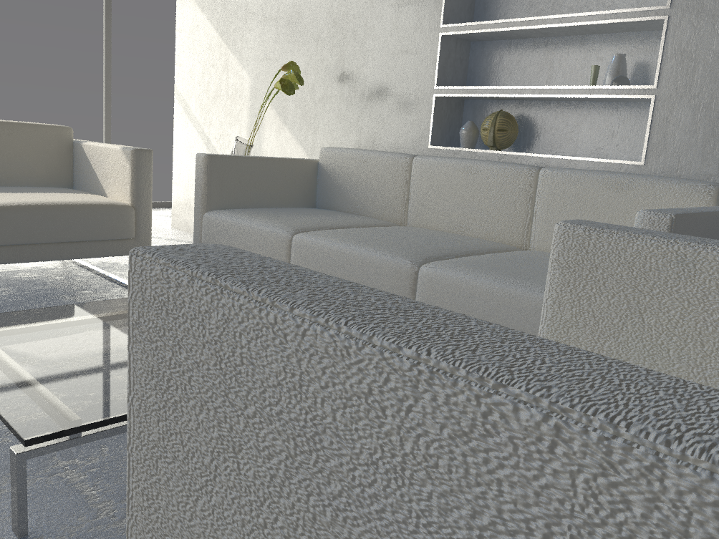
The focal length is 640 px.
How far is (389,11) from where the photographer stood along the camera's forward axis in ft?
9.47

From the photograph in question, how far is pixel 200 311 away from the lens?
414 millimetres

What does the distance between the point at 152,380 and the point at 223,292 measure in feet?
0.40

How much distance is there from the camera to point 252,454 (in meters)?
0.39

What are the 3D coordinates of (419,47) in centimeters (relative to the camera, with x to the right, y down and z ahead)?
(26, -97, 278)

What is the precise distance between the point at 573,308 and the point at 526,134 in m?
1.91

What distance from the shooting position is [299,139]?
339 centimetres

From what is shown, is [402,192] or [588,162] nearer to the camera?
[588,162]

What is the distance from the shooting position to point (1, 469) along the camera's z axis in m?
1.25

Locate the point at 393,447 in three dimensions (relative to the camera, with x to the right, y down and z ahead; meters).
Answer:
(0.02, 0.08, 0.30)

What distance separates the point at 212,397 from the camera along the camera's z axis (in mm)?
414

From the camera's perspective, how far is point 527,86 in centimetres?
243

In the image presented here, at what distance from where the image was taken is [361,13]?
301 cm

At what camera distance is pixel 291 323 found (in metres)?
0.35

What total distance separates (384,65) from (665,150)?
4.38 ft

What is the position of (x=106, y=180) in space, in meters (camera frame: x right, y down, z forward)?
(-1.10, -0.39, 2.74)

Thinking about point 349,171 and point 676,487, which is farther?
point 349,171

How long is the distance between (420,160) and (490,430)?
233 cm

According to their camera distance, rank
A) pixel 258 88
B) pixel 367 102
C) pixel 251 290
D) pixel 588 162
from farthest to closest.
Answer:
pixel 258 88 → pixel 367 102 → pixel 588 162 → pixel 251 290

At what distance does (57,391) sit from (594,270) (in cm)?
96

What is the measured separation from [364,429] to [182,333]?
0.57 feet

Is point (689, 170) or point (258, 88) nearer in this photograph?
point (689, 170)

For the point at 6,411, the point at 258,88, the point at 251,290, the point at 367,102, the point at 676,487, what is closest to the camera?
the point at 676,487
